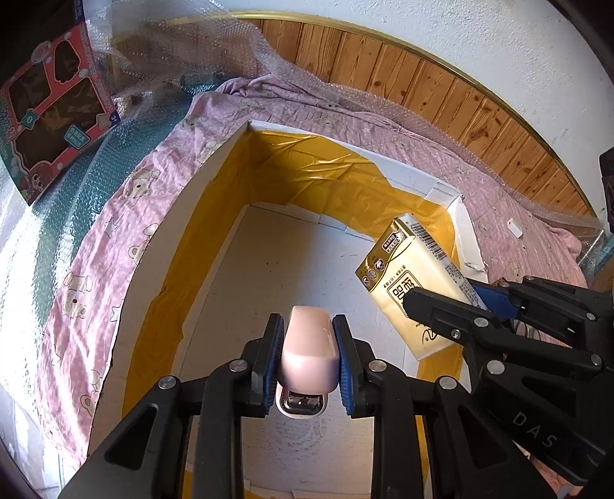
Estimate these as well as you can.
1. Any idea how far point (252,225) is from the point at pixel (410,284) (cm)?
20.2 cm
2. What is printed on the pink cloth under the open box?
The pink cloth is printed with outlined cartoon animals that look like bears.
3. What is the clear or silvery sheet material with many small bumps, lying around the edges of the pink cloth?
Bubble wrap
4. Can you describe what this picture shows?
Black gripper jaws hold a small pale pink object above an open white box lined with brown tape, while another black gripper on the right holds a cream and brown carton, with pink cloth and bubble wrap around them.
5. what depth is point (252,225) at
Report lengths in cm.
27.2 cm
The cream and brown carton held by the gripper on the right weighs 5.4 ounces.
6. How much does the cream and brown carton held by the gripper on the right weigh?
5.4 ounces
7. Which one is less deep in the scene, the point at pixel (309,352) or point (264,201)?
the point at pixel (309,352)
